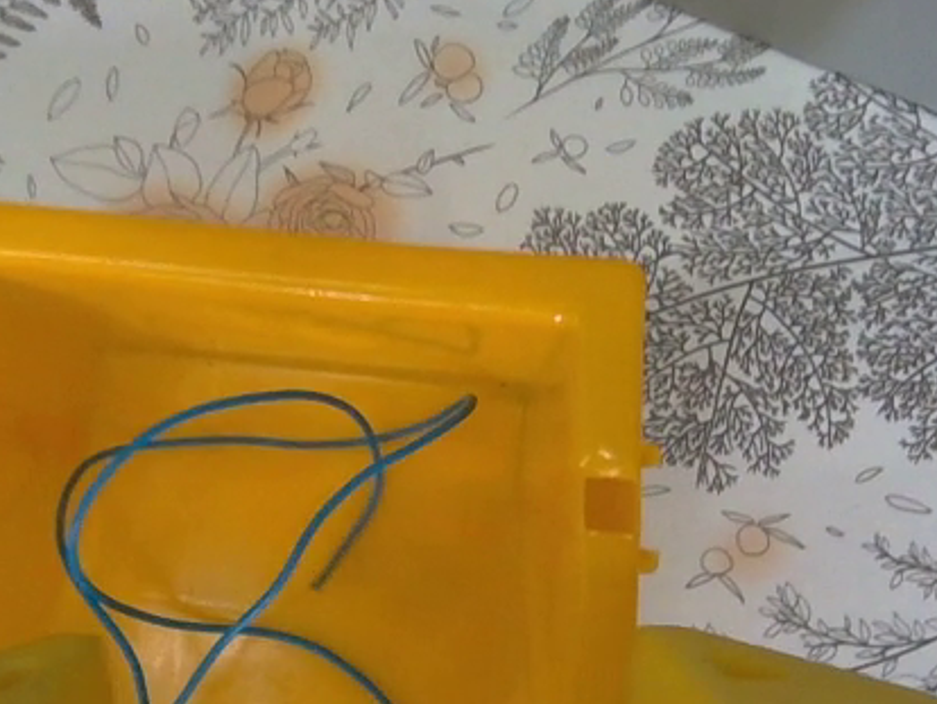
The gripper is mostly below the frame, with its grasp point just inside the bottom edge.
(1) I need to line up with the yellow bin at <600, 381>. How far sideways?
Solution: 1.3 inches right.
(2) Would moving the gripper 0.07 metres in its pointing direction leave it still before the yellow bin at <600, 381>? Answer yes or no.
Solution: No
